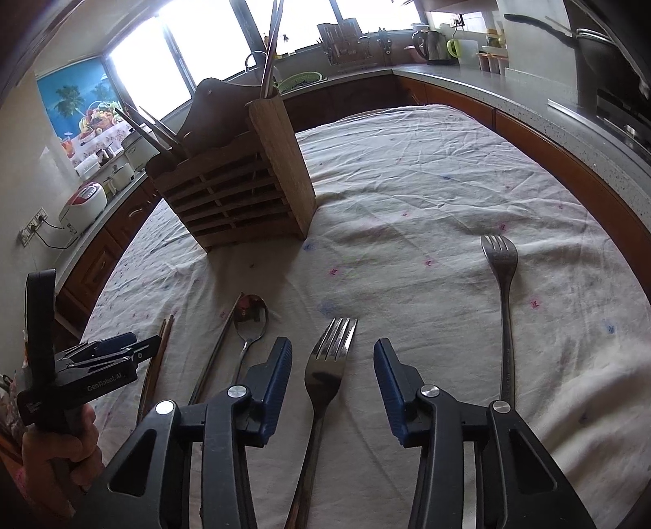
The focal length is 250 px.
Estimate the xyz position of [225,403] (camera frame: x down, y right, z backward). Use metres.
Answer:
(0.036, -0.031, -0.062)

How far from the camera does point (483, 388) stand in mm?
113

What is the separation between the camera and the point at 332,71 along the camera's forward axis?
1.247 meters

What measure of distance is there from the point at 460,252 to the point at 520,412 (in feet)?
0.411

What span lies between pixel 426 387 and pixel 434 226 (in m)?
0.163

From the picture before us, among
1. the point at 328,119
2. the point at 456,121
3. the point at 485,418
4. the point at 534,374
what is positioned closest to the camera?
the point at 485,418

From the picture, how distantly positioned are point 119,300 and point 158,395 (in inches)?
9.18

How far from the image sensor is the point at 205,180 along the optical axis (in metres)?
0.201

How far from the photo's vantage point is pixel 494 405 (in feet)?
0.203

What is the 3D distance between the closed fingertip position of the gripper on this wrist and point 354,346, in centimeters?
3.1

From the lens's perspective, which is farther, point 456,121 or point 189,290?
point 456,121

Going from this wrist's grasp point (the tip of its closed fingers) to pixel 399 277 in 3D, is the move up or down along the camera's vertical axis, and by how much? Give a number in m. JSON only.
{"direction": "up", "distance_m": 0.038}

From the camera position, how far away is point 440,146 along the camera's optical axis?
29.5cm

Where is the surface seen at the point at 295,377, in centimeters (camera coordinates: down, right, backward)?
(6.4, -2.3, -15.3)

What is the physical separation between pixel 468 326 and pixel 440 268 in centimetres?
5.2

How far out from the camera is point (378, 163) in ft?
0.989

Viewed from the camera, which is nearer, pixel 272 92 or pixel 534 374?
pixel 534 374

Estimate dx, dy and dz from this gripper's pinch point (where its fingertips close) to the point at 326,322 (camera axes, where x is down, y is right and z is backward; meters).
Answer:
(-0.007, -0.005, -0.045)

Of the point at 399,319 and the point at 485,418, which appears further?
the point at 399,319

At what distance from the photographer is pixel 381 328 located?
0.159 metres

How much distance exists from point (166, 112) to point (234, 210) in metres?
2.424

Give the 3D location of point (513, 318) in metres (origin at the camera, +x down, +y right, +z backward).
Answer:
(0.026, 0.119, -0.131)

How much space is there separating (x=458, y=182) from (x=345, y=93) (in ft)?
3.895

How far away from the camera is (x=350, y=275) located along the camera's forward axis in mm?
195

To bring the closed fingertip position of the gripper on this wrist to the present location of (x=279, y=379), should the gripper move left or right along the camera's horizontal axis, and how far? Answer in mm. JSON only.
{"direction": "left", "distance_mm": 19}

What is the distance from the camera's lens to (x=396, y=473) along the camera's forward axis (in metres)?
0.099

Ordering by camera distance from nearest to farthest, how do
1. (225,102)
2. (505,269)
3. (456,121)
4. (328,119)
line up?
(505,269)
(225,102)
(456,121)
(328,119)
